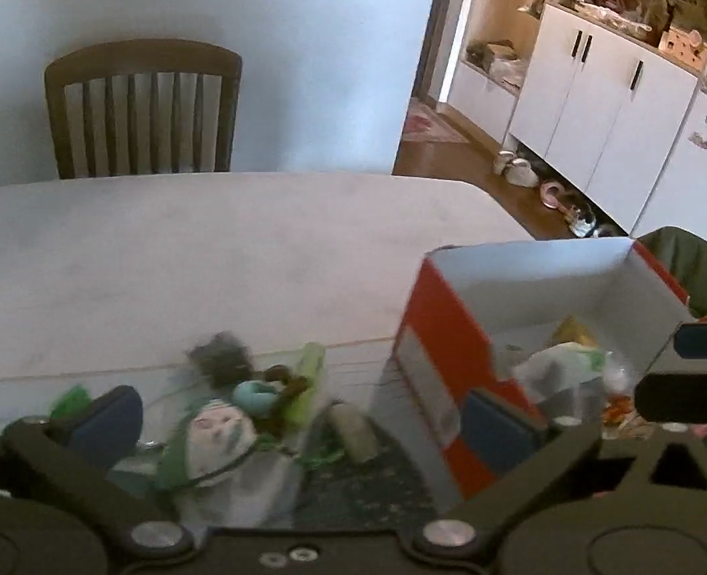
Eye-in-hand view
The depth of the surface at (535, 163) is 2.57m.
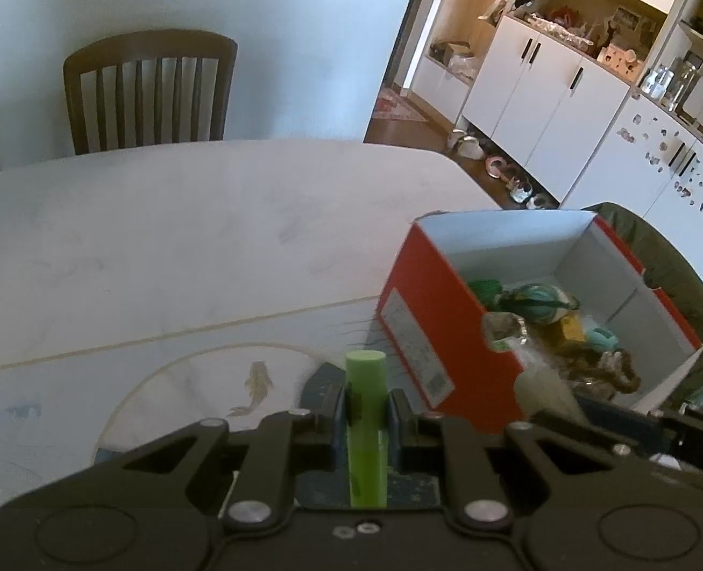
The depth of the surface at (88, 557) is 0.04m.
